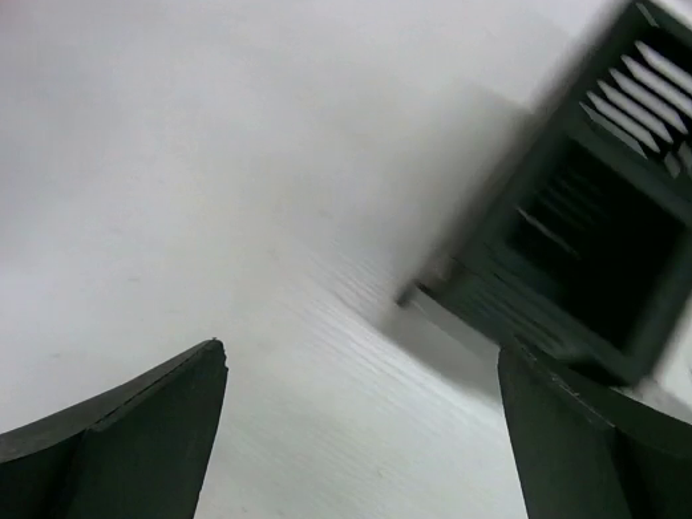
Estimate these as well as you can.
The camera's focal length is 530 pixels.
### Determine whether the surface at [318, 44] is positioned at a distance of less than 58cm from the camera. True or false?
True

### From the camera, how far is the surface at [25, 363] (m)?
~0.326m

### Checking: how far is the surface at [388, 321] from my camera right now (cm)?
~35.0cm

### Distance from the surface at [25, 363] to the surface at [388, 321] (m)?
~0.225m

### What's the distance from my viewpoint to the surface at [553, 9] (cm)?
~42.7cm

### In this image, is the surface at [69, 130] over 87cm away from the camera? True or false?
False

